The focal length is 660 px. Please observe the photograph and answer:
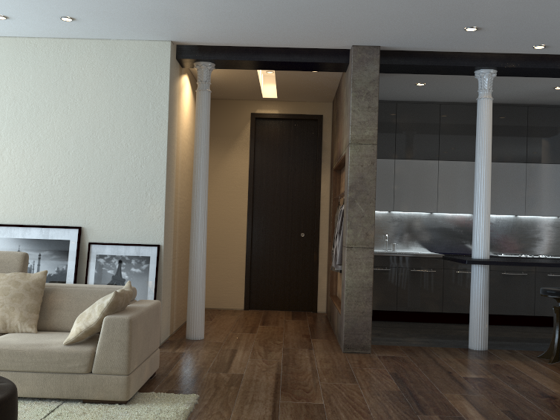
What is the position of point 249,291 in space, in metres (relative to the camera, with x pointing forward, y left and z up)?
(9.42, 0.43, -1.18)

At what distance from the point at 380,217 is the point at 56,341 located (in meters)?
5.93

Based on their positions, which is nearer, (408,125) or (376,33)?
(376,33)

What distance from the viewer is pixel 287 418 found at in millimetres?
4121

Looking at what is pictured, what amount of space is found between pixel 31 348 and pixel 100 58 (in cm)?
329

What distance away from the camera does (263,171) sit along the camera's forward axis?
31.0ft

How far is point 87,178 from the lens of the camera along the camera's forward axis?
6.46m

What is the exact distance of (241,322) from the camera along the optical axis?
814 centimetres

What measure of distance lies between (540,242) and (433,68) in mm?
3833

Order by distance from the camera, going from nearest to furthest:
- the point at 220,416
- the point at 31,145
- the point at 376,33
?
the point at 220,416 → the point at 376,33 → the point at 31,145

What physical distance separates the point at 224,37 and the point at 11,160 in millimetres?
2425

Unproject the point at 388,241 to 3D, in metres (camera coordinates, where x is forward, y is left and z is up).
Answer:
(9.45, -1.56, -0.45)

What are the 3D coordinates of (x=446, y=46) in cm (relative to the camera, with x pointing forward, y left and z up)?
(639, -161, 158)

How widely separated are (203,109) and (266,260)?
3159 mm

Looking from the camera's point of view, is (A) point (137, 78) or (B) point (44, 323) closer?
(B) point (44, 323)

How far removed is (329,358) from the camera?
6057 millimetres

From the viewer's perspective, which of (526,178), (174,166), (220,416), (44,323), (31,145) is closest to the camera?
(220,416)

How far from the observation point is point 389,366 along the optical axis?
5.82 m

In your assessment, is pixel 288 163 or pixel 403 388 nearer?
pixel 403 388

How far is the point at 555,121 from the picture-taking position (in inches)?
358

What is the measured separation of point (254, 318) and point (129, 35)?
3.94 m

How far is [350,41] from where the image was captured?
20.8 feet

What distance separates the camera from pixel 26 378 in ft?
13.8
